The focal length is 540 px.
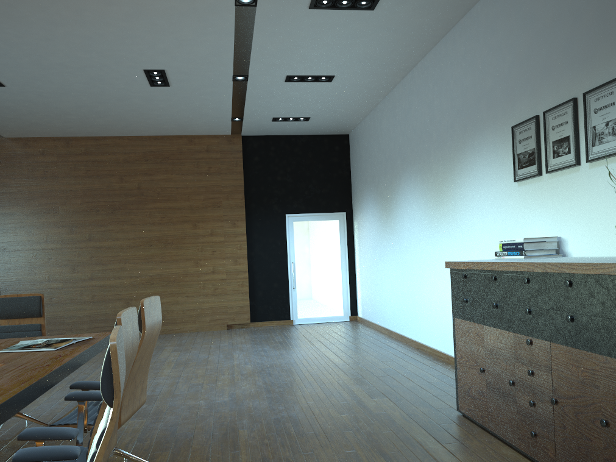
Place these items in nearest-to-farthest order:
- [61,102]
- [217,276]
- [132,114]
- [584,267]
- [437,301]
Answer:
[584,267] < [437,301] < [61,102] < [132,114] < [217,276]

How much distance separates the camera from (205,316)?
10.1m

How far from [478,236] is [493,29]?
1.95 metres

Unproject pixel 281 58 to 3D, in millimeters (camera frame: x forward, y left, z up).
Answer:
(6570, 321, 2066)

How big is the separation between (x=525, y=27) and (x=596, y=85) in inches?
43.1

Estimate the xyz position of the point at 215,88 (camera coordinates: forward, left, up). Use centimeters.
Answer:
(760, 128, 197)

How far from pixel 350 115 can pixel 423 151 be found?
9.13ft

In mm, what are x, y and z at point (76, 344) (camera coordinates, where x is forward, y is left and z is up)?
(3709, 1605, -784)

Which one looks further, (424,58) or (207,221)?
(207,221)

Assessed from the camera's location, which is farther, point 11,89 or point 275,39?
point 11,89

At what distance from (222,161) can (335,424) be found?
23.1ft

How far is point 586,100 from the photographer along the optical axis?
12.4ft

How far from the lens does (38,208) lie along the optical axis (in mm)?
9802

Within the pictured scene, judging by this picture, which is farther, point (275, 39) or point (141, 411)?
point (275, 39)

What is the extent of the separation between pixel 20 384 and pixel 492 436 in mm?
3017

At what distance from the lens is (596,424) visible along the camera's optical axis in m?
2.66

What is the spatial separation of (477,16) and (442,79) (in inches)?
37.8

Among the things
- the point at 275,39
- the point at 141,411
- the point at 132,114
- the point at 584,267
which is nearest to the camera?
the point at 584,267

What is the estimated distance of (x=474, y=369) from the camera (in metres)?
3.99

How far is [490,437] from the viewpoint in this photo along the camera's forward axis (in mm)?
3713

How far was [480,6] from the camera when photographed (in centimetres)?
530

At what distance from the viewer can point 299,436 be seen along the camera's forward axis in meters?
3.92

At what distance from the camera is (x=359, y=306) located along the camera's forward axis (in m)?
10.5
